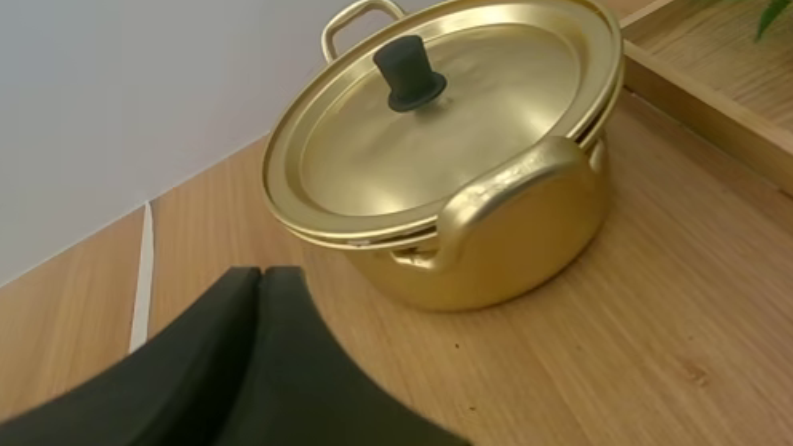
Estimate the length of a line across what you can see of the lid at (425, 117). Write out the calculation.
Actual span ≈ 16.6 cm
Opposite edges: (275, 212), (601, 7)
Apparent span = √((601 - 275)² + (212 - 7)²) = 385 px
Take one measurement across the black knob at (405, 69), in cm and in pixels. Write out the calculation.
Actual span ≈ 3.0 cm
Opposite edges: (392, 42), (423, 104)
Apparent span = √((423 - 392)² + (104 - 42)²) = 69 px
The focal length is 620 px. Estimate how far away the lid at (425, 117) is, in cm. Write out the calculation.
Distance = focal length × actual span / apparent span = 620 × 16.6 / 385 = 26.7 cm
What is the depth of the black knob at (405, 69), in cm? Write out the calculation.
Distance = focal length × actual span / apparent span = 620 × 3.0 / 69 = 27.0 cm
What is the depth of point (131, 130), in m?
0.481
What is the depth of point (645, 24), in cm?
33.8
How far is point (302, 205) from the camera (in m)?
0.265
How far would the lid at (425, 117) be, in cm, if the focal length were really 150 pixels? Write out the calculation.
Distance = focal length × actual span / apparent span = 150 × 16.6 / 385 = 6.5 cm
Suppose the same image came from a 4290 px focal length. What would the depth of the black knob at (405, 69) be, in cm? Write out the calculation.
Distance = focal length × actual span / apparent span = 4290 × 3.0 / 69 = 186.5 cm
